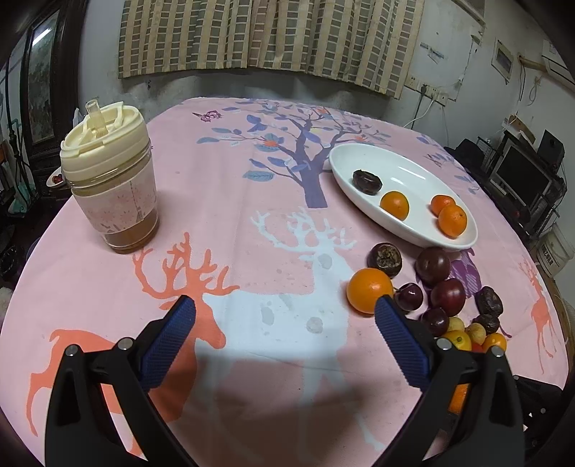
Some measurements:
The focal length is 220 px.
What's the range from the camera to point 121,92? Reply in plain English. Close to 0.776 m.
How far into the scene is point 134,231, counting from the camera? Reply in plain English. That's 0.165 m.
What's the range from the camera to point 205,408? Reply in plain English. 0.102 m, roughly.
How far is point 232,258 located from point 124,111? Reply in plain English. It comes to 0.164 m.
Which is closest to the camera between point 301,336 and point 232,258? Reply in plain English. Point 301,336 is the nearer one.
